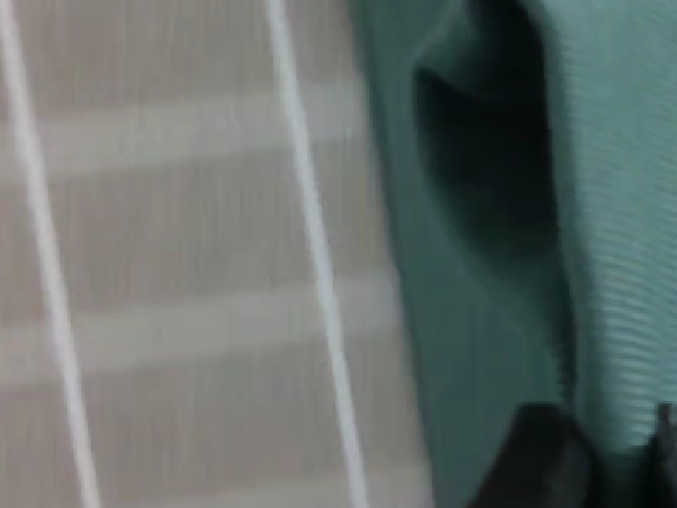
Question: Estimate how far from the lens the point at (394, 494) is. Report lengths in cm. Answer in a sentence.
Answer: The distance between the lens and the point at (394, 494) is 26.6 cm.

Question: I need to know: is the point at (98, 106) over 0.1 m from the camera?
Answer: yes

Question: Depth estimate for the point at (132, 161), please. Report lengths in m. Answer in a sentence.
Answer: The point at (132, 161) appears at a camera distance of 0.266 m.

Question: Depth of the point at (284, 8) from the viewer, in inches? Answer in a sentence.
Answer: The range from the camera to the point at (284, 8) is 10.3 in.

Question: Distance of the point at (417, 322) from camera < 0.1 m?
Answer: no

